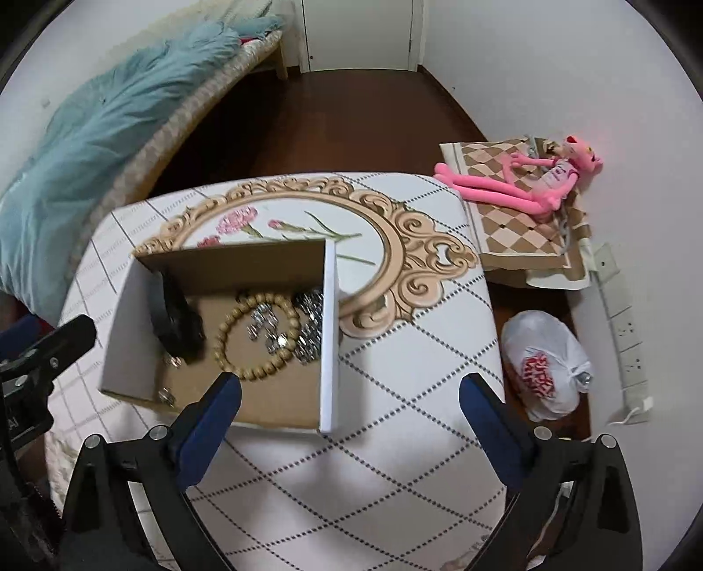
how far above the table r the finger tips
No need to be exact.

80 millimetres.

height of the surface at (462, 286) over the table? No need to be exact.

0 millimetres.

